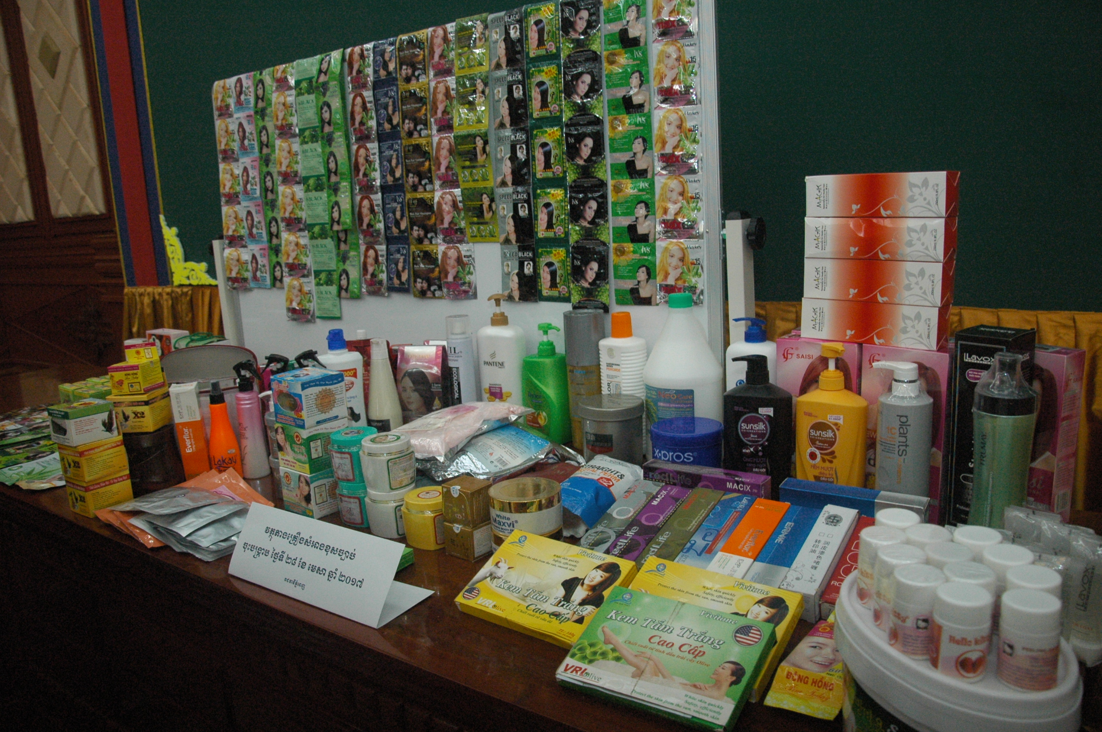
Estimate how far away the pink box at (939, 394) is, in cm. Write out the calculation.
Opposite edges: (935, 350), (932, 522)
Physical size: about 25.8 cm
Size in pixels = sqrt((935 - 932)^2 + (522 - 350)^2) = 172 px
Focal length: about 820 px
Depth = focal length * physical size / size in pixels = 820 * 25.8 / 172 = 123.0 cm
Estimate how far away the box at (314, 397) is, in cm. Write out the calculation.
Opposite edges: (272, 397), (345, 397)
Physical size: about 12.1 cm
Size in pixels = 345 - 272 = 73 px
Depth = focal length * physical size / size in pixels = 820 * 12.1 / 73 = 135.9 cm
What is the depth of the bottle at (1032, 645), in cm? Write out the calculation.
Opposite edges: (1032, 589), (1025, 690)
Physical size: about 7.4 cm
Size in pixels = sqrt((1032 - 1025)^2 + (690 - 589)^2) = 101 px
Depth = focal length * physical size / size in pixels = 820 * 7.4 / 101 = 60.1 cm
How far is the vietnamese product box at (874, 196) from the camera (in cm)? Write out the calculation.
Opposite edges: (806, 193), (958, 193)
Physical size: about 22.3 cm
Size in pixels = 958 - 806 = 152 px
Depth = focal length * physical size / size in pixels = 820 * 22.3 / 152 = 120.3 cm
